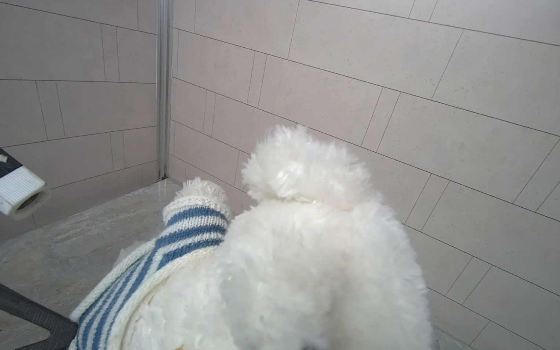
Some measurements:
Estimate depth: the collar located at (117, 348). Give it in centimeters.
11.1 centimeters
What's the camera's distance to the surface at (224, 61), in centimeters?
70.9 centimeters
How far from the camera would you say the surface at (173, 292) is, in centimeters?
12.0 centimeters
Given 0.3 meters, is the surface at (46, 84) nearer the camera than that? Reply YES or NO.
NO
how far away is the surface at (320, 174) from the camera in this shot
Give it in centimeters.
8.9 centimeters
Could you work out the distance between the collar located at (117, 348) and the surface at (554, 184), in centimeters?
68.0 centimeters
